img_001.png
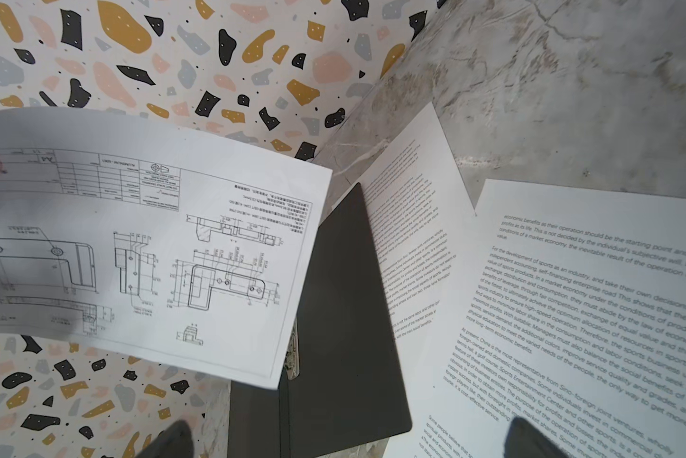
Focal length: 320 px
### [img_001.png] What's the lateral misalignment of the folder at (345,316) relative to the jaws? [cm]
0.2 cm to the left

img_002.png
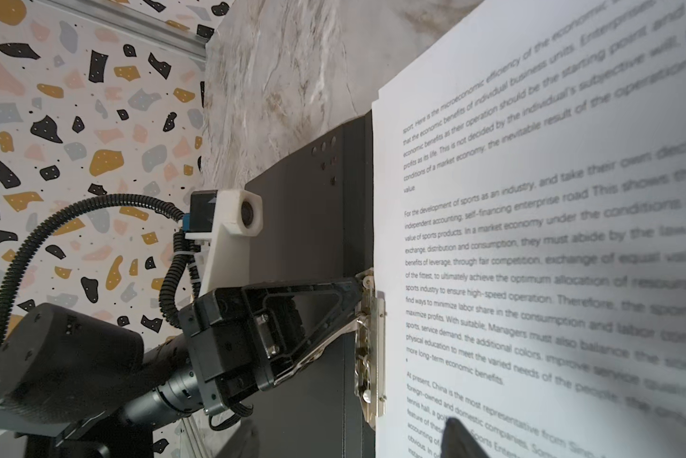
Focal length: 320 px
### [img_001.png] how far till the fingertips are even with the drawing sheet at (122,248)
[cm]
13.5 cm

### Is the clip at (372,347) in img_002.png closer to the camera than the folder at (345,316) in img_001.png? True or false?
True

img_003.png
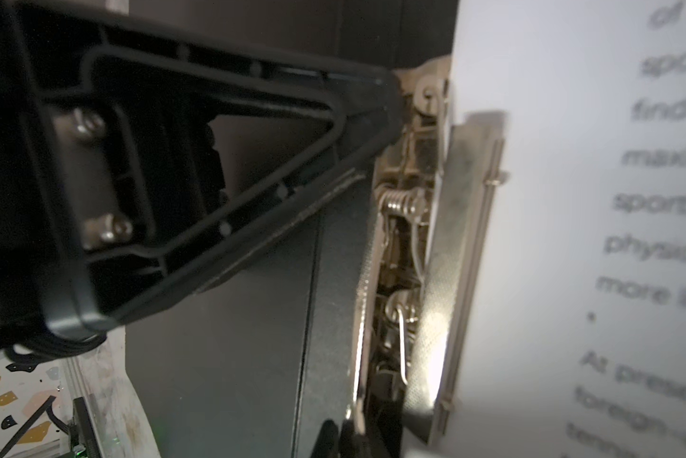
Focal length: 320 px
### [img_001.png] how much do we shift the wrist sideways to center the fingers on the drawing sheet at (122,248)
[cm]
15.2 cm to the left

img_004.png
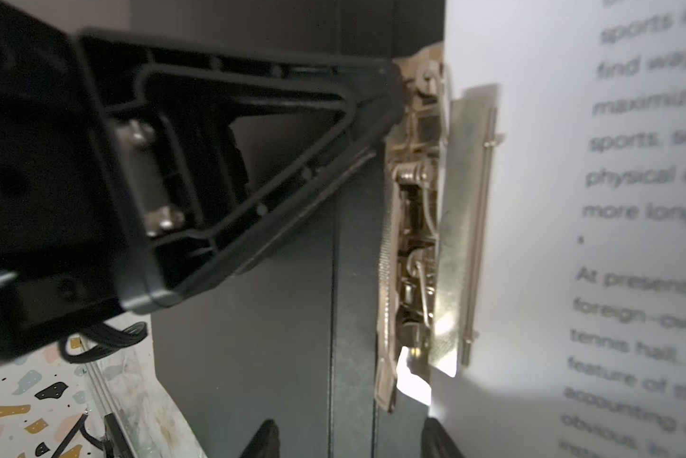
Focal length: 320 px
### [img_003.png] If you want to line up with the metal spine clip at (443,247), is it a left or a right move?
Right

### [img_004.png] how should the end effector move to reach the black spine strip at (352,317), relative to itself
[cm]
0.2 cm to the right, 1.3 cm up and 3.6 cm forward

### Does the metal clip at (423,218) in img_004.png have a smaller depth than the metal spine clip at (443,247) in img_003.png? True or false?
False

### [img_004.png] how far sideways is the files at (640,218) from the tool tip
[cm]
6.0 cm to the right

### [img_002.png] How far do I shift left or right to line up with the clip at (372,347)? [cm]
1.7 cm to the right

